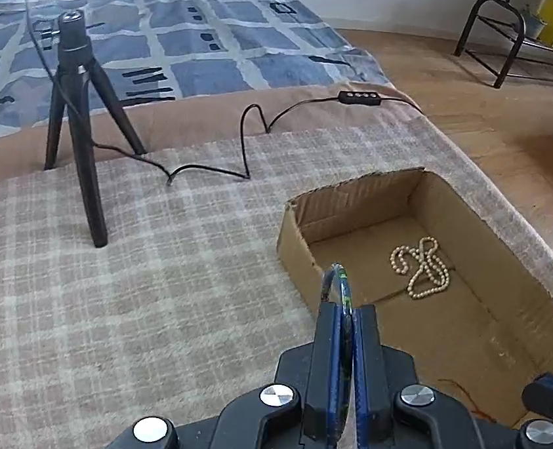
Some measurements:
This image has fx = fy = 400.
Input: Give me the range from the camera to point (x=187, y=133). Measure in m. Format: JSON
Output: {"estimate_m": 0.474}
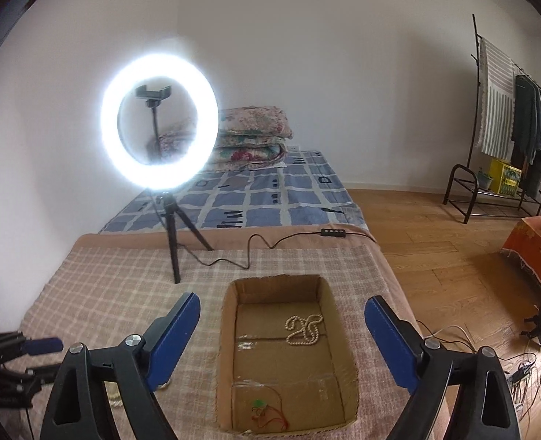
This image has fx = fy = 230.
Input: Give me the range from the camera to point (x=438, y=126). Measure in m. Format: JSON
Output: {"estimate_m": 1.370}
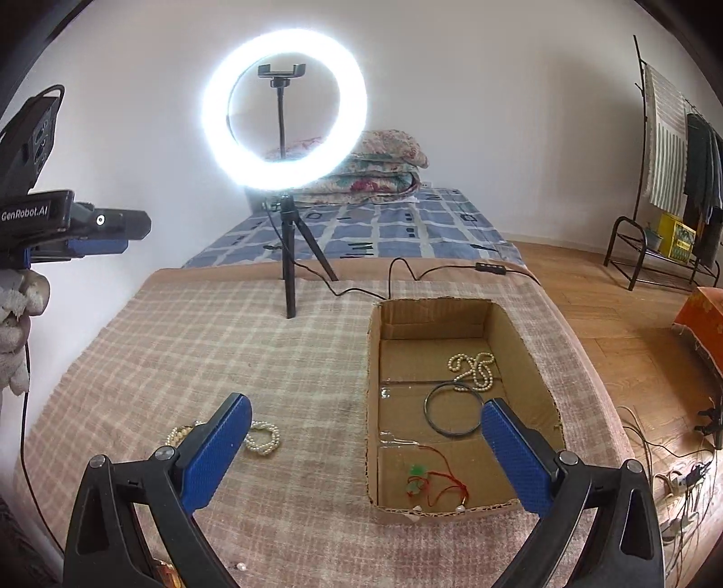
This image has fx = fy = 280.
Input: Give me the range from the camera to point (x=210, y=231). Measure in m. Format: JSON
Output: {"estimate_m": 0.891}
